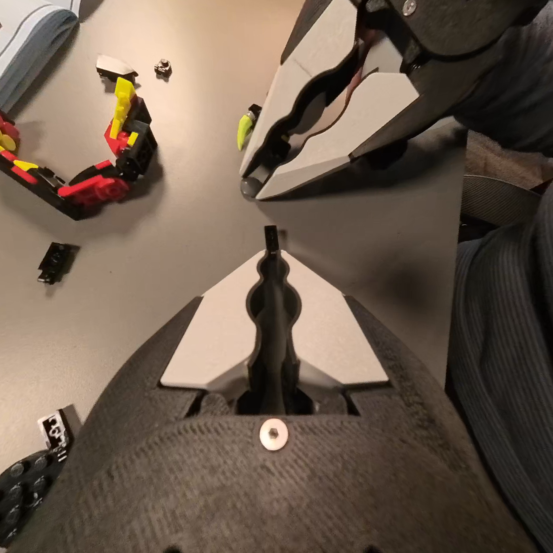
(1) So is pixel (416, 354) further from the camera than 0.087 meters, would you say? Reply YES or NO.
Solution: YES
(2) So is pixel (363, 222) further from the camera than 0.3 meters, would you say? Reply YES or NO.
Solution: NO
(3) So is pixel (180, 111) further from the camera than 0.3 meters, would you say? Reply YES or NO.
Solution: NO
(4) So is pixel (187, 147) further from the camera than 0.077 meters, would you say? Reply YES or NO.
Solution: YES
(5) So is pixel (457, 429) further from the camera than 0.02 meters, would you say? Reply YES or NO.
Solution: YES
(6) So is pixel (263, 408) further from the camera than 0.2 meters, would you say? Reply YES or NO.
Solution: NO
